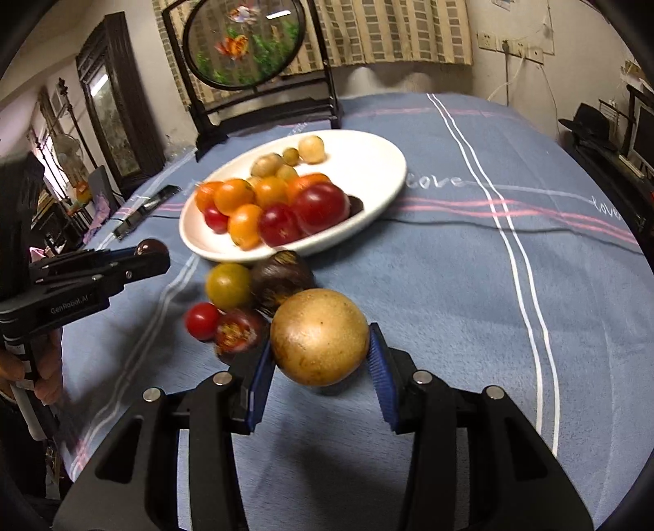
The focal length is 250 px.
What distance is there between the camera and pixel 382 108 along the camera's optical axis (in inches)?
17.92

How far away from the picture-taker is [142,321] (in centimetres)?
20.1

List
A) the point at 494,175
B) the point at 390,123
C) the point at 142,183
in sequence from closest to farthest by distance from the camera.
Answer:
the point at 494,175, the point at 390,123, the point at 142,183

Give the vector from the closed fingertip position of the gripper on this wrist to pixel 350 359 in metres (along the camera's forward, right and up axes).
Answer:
(-0.031, 0.010, -0.001)

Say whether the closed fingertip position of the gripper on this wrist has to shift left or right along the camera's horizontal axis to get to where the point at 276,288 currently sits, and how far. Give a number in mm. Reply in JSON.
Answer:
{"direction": "left", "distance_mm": 30}

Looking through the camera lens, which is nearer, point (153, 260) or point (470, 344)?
point (470, 344)

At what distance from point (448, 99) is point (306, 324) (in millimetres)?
619

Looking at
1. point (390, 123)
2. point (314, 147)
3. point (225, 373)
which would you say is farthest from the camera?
point (390, 123)

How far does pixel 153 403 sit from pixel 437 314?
0.156 metres

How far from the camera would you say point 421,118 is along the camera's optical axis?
1.223 feet

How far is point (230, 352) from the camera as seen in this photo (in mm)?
144

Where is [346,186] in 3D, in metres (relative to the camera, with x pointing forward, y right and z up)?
(0.265, 0.025, 0.088)

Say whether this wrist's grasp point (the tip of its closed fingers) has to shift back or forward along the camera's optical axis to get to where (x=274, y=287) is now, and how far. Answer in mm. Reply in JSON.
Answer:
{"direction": "forward", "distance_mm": 24}

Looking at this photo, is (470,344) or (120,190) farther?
(120,190)

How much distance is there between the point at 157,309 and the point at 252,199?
0.483 ft

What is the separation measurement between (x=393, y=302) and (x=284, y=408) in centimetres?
9.6

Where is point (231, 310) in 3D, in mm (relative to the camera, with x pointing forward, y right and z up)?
(162, -63, -30)

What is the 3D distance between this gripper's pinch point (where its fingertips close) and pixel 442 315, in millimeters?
76

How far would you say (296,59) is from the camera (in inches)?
29.53

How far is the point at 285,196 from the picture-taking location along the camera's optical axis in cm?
23.7

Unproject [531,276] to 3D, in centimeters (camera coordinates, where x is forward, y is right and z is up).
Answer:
(14.1, 15.6, -0.7)

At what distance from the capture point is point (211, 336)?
0.166 m

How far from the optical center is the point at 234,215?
215mm

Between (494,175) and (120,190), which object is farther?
(120,190)

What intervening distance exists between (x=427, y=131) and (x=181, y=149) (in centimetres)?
157.7

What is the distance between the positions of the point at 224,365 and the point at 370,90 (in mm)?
1177

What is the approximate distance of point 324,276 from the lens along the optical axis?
19.1 centimetres
